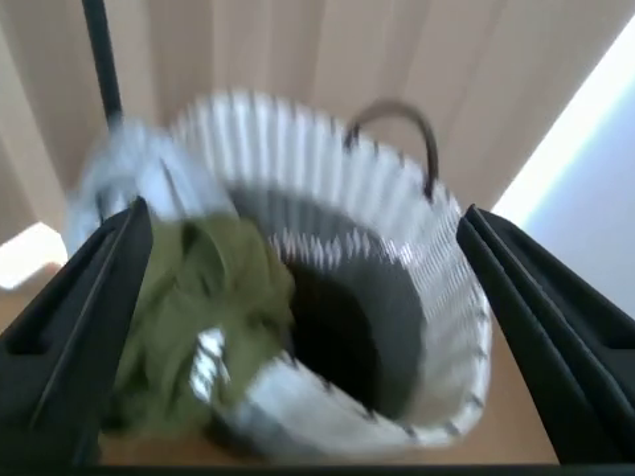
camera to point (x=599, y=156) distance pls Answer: about 0.807 metres
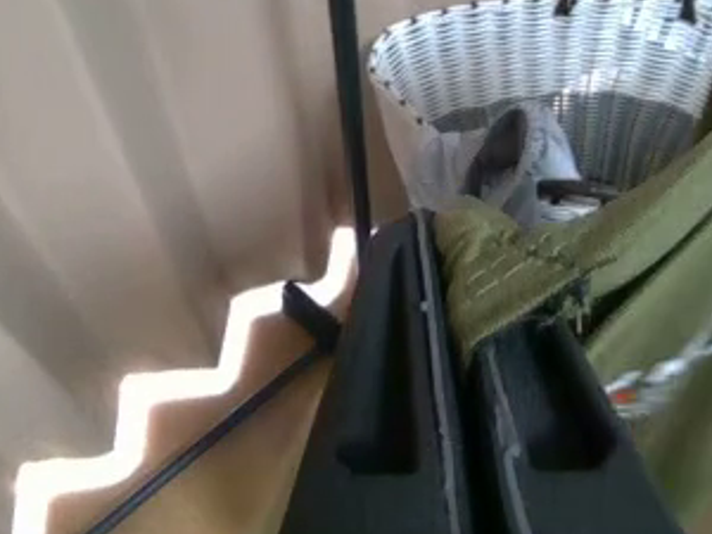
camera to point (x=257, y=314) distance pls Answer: about 1.148 metres
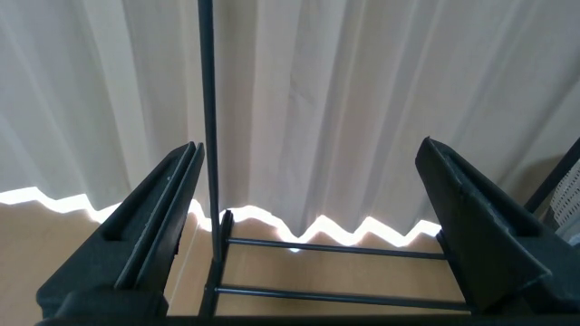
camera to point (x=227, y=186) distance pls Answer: about 0.925 metres
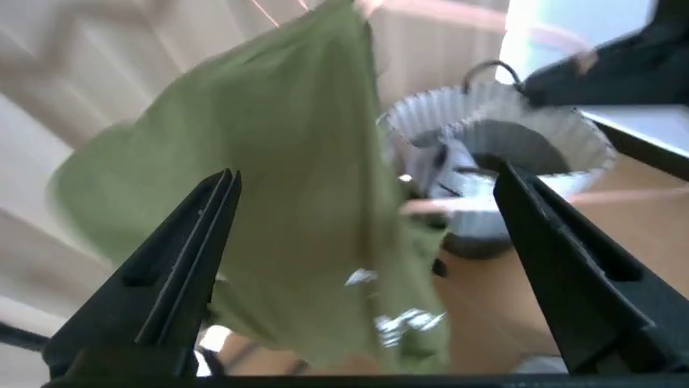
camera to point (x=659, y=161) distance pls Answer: about 1.229 metres
